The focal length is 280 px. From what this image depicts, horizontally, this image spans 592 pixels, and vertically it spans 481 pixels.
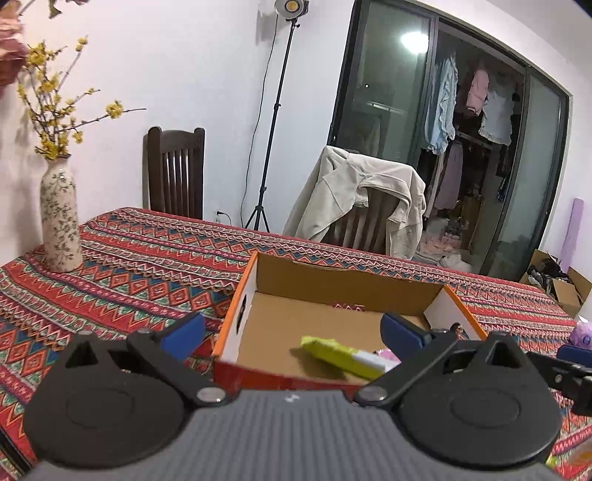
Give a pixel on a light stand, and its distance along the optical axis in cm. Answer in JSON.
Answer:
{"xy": [273, 122], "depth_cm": 166.4}

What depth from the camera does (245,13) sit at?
1.10 metres

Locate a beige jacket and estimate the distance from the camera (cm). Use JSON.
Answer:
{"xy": [355, 195], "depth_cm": 117.1}

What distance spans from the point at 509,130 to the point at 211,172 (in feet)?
10.27

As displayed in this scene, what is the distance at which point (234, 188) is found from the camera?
64.33 inches

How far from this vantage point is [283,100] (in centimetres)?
163.4

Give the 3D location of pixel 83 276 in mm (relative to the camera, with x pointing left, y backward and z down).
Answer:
(343, -356, 50)

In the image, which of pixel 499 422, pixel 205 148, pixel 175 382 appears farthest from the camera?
pixel 205 148

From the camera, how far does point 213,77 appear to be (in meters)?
1.03

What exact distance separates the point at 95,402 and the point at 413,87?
7.537ft

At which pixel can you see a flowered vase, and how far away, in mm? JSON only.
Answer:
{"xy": [61, 222], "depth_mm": 326}

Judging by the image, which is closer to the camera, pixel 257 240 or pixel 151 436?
pixel 151 436

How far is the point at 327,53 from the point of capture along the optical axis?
1.56 metres

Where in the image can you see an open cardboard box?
(255,276)

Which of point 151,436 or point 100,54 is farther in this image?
point 100,54

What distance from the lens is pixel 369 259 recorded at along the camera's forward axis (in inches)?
25.67

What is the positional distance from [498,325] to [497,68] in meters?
2.98

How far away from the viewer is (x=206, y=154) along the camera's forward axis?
1187 millimetres

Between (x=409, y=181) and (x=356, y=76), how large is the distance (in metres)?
1.09

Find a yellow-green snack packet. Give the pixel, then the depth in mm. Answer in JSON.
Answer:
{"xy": [342, 355], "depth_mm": 284}

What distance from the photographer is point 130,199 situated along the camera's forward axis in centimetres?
72.2

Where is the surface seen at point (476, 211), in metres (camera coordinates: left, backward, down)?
(-2.650, -3.340, -0.502)
